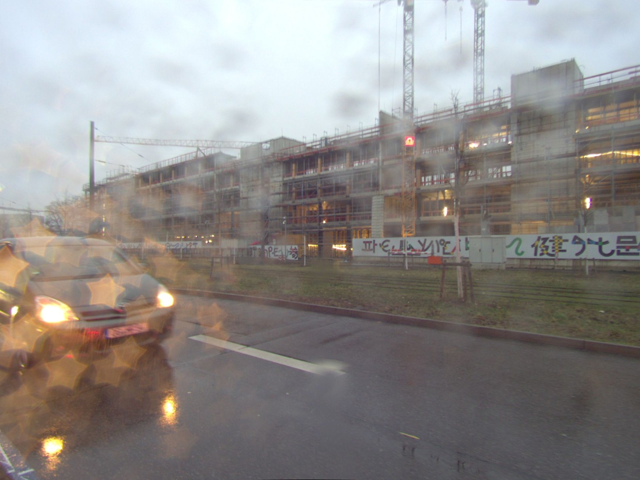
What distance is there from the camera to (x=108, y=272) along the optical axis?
6660 millimetres

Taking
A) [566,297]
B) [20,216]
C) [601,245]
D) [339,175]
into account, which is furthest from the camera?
[339,175]

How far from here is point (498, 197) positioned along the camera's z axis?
5138 cm

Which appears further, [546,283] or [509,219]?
[509,219]

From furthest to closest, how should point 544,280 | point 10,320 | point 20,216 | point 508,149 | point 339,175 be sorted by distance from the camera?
point 339,175 → point 508,149 → point 20,216 → point 544,280 → point 10,320

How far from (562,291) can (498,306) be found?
6069mm

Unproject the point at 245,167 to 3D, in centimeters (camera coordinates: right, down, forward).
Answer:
(-1358, -1283, 7169)

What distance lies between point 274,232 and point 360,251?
76.8 ft

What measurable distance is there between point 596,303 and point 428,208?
155ft

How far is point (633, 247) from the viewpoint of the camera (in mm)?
29802

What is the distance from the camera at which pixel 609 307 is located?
1058 centimetres

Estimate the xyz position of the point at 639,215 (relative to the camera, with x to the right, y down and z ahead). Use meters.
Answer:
(28.02, -2.12, 35.76)

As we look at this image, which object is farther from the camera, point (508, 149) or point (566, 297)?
point (508, 149)

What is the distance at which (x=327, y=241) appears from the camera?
61.2m

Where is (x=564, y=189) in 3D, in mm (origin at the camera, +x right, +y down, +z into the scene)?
(23715, -4805, 39382)

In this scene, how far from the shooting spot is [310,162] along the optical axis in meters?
63.4

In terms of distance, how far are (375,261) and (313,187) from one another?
2407 cm

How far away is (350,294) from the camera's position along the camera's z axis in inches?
546

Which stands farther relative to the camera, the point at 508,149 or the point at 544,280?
the point at 508,149

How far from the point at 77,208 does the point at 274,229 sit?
125 ft

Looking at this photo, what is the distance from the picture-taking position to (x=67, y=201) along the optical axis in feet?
96.6

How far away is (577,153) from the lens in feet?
122

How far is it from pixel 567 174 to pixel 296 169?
37393 mm
